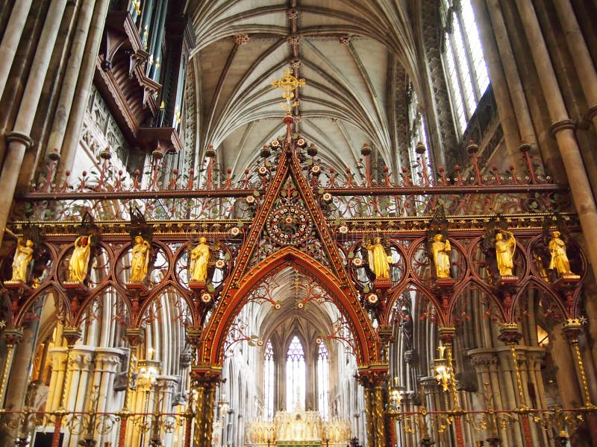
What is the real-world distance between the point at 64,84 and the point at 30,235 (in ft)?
9.63

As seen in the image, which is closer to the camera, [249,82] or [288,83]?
[288,83]

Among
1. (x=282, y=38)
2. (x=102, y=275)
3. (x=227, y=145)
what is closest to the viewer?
(x=102, y=275)

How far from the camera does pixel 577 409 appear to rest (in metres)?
6.21

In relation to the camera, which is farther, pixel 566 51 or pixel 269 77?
pixel 269 77

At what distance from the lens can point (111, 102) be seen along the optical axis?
1180cm

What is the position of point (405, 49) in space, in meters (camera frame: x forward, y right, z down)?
(18.03, 3.60, -5.85)

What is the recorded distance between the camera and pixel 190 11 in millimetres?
18500

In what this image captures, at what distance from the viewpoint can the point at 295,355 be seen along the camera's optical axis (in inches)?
1829

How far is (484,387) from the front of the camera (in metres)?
10.9

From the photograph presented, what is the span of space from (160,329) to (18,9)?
903 centimetres

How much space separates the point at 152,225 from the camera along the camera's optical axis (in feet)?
24.2

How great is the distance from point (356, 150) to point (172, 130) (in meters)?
15.8

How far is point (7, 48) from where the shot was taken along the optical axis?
7738 millimetres

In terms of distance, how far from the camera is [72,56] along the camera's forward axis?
29.6 ft

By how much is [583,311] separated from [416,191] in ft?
8.86

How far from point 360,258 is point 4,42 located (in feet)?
19.6

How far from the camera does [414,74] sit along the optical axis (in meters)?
17.5

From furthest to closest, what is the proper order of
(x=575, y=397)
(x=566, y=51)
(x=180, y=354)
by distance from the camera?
(x=180, y=354)
(x=566, y=51)
(x=575, y=397)

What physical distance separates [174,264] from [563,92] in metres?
6.27

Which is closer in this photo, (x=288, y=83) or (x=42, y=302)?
(x=42, y=302)

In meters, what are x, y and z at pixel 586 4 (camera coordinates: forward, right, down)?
(8.10, 4.34, -3.32)

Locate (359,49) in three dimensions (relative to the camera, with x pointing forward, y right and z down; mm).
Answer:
(22656, 2566, -7352)
